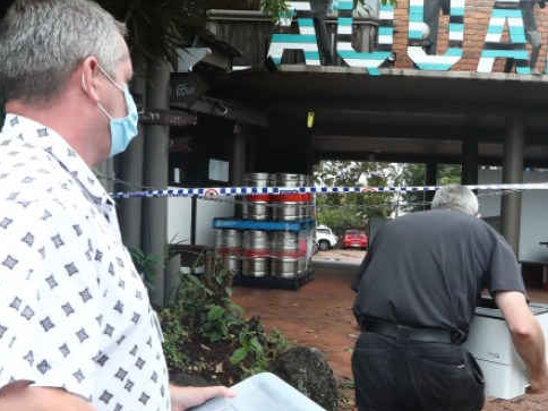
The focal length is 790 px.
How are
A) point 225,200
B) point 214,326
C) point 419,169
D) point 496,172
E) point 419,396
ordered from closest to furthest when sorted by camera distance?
point 419,396 → point 214,326 → point 225,200 → point 496,172 → point 419,169

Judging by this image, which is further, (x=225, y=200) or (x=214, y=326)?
(x=225, y=200)

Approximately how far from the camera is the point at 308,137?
51.8 feet

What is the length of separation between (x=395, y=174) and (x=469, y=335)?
42.2 m

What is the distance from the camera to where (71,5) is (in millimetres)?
1420

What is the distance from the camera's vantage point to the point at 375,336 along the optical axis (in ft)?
8.70

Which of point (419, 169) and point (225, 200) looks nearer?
point (225, 200)

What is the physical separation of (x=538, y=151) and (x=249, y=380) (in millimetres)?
17899

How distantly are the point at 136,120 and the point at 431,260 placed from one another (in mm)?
1346

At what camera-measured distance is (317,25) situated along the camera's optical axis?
1035 cm

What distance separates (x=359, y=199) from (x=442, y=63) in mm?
27187

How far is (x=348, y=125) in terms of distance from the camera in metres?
14.9

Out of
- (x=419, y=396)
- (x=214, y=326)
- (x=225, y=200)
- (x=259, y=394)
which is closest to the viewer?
(x=259, y=394)

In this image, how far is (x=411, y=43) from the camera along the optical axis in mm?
10814

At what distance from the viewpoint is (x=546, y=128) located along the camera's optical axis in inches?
576

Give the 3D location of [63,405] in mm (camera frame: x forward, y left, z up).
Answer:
(1081, 289, -278)

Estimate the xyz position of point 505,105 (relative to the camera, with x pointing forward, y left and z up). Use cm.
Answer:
(1194, -352, 149)

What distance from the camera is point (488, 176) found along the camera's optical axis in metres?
19.5

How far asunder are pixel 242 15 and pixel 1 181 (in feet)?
32.0

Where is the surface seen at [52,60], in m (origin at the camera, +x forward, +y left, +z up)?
(1.37, 0.37, 0.24)

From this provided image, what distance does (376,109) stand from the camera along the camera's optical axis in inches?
509

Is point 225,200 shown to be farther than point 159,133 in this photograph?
Yes

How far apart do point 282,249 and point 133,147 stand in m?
4.85
